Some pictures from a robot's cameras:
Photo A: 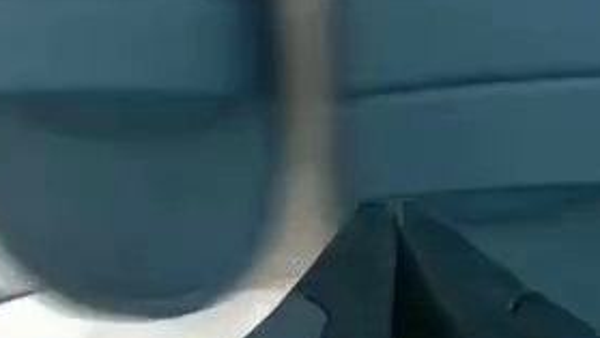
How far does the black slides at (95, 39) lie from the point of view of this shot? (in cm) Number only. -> 15.5
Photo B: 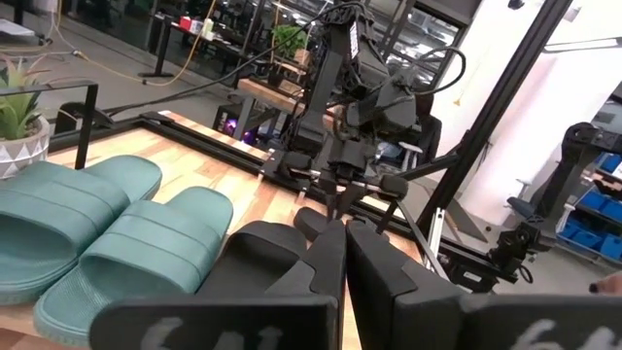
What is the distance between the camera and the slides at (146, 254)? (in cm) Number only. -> 27.2
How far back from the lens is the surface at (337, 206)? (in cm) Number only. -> 48.4
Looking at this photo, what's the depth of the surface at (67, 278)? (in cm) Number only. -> 25.1
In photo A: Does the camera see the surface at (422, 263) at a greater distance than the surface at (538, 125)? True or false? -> false
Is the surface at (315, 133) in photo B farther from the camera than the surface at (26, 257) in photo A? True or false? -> true
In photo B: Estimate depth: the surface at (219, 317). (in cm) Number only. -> 3.5
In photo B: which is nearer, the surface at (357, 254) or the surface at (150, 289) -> surface at (357, 254)
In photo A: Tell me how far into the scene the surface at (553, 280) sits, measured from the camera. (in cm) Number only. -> 15.0
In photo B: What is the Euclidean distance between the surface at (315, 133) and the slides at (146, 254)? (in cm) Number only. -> 48.9
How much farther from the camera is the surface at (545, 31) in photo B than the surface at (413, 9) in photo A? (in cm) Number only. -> 47.6
